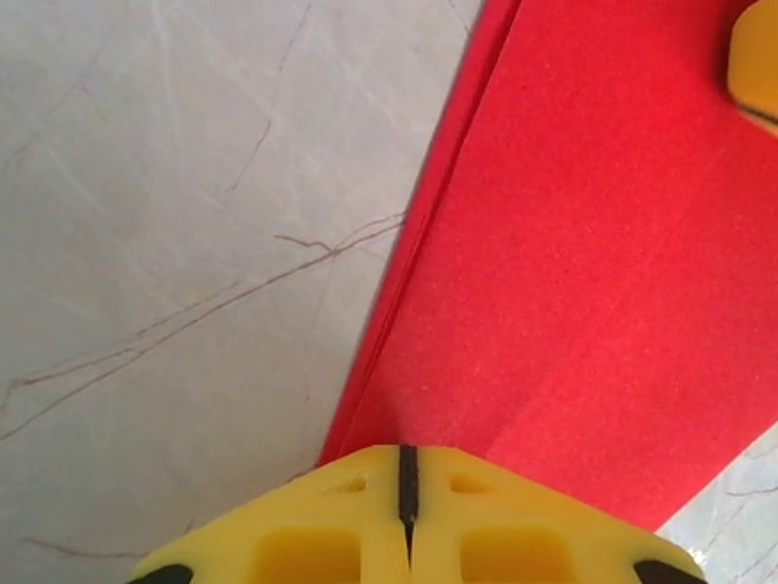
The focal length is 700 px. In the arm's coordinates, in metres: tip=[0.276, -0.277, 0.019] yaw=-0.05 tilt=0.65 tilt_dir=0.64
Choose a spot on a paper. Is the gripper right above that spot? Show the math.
Paper: at (629, 238)
Where the gripper would land: (396, 478)
Gap right in the image ~ 0.041 m
Gap up in the image ~ 0.031 m
Image right, in the arm's axes = (cos(yaw), sin(yaw)) = (cos(-0.05), sin(-0.05)) = (0.999, -0.050)
Image up, in the arm's axes = (-sin(yaw), cos(yaw)) = (0.050, 0.999)
Move = gap right * image right + gap up * image up = 0.041 * (0.999, -0.050) + 0.031 * (0.050, 0.999) = (0.043, 0.029) m
Target = tip + move = (0.276, -0.277) + (0.043, 0.029) = (0.319, -0.248) m
Distance to move = sqrt(0.043**2 + 0.029**2) = 0.052 m
Lined up (within 0.02 m)? 0.052 >= 0.02, so no
